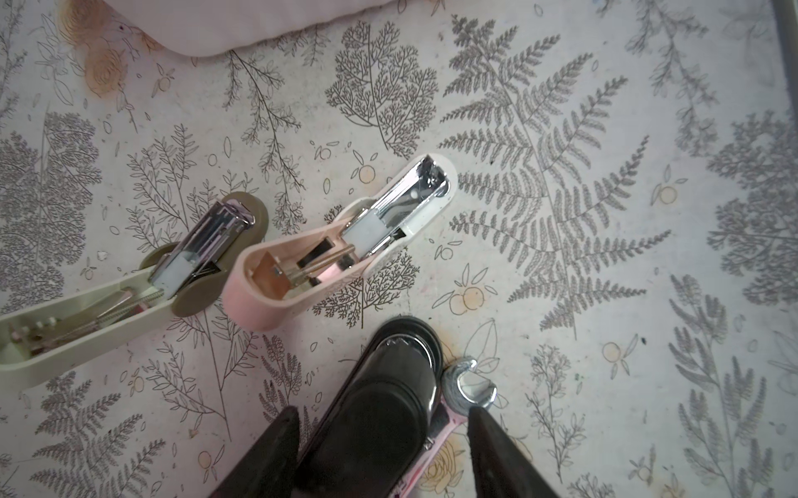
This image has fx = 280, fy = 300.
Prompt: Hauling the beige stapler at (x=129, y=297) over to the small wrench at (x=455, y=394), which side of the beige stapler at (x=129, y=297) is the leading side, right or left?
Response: right

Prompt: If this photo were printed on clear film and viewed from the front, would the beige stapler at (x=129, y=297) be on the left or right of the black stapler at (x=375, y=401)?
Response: left

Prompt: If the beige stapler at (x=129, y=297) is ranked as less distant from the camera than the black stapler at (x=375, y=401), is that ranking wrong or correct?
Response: wrong

